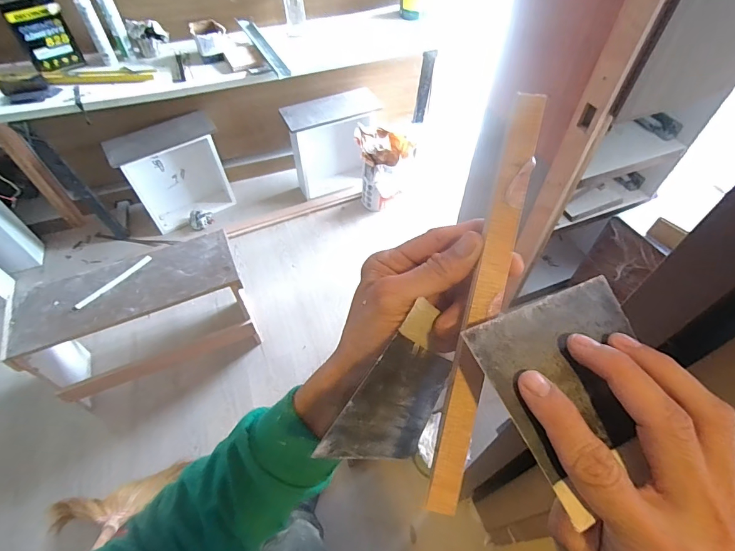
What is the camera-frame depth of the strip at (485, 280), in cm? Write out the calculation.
Edge pixels: (531, 93), (436, 512)
Real size across the view ≈ 24.1 cm
Size in the image = √((531 − 436)² + (512 − 93)²) = 430 px
Focal length ≈ 390 px
Distance from the camera = focal length × real size / size in the image = 390 × 24.1 / 430 = 21.9 cm
